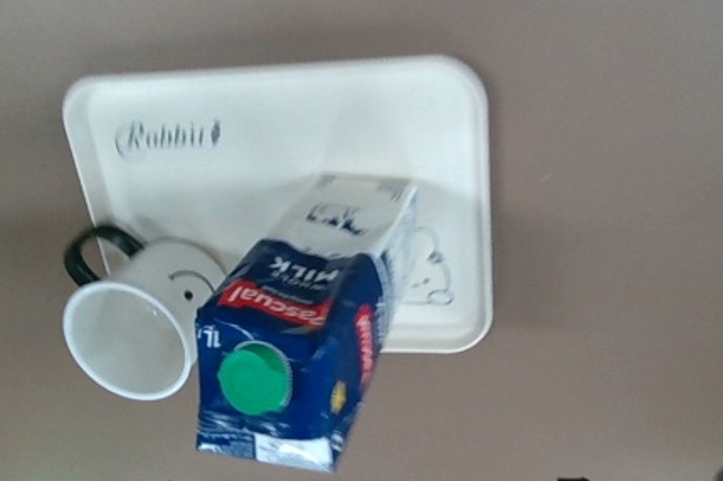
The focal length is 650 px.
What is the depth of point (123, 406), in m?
0.605
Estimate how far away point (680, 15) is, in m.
0.394
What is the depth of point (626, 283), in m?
0.472
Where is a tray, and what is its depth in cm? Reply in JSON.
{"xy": [195, 157], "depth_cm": 48.4}
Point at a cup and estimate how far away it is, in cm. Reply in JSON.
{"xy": [128, 322], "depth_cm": 48.8}
